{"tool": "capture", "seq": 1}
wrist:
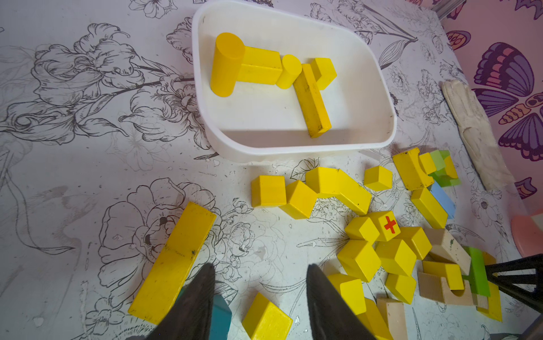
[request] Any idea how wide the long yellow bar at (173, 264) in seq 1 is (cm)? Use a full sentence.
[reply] The width across the long yellow bar at (173, 264) in seq 1 works out to 3.0 centimeters.
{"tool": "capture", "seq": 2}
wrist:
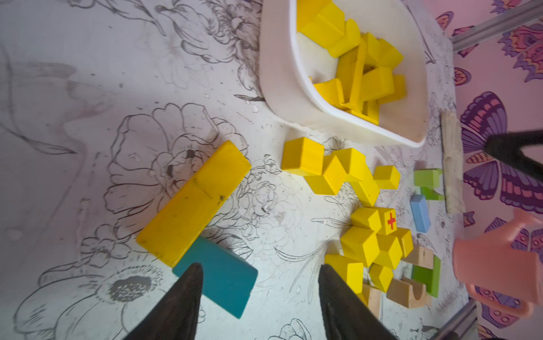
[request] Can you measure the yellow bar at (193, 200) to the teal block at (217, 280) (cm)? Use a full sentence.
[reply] The real-world distance between the yellow bar at (193, 200) and the teal block at (217, 280) is approximately 5.5 centimeters.
